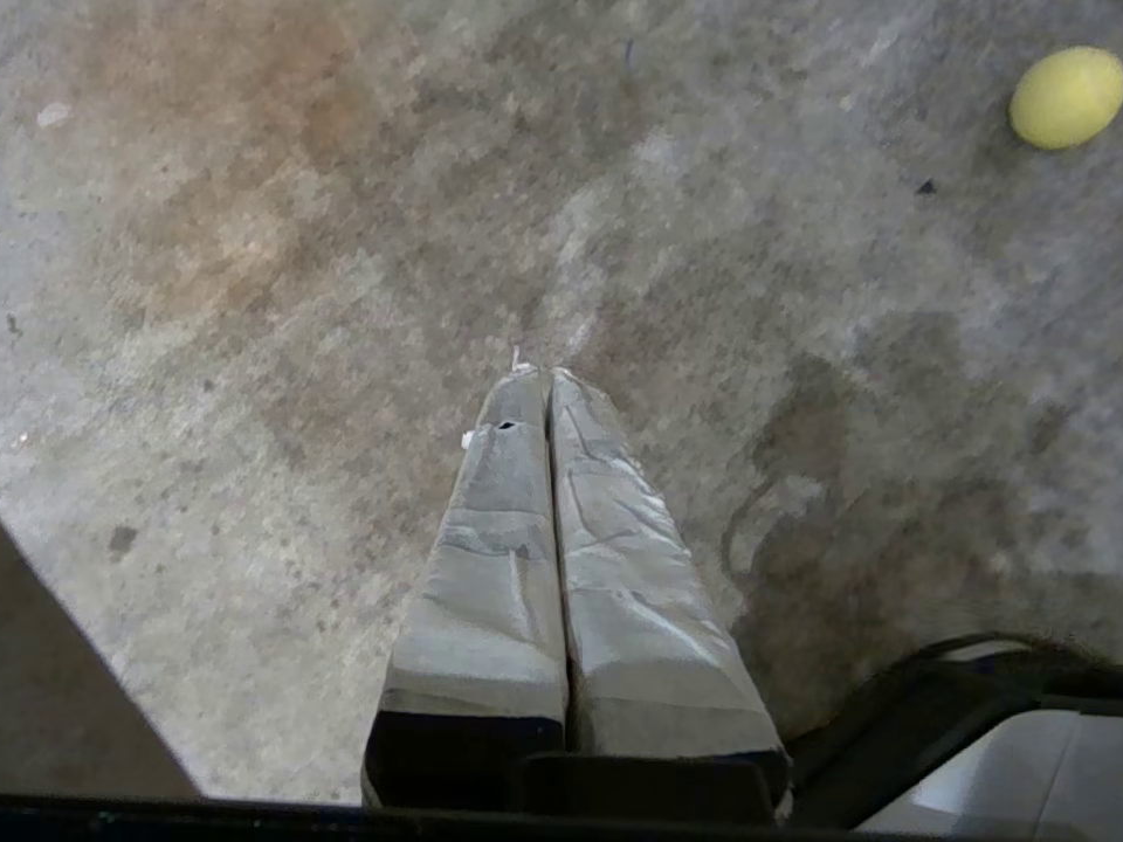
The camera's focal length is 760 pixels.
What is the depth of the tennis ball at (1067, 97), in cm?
53.9
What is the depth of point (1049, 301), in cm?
57.3
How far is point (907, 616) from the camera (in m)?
0.573
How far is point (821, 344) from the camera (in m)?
0.579
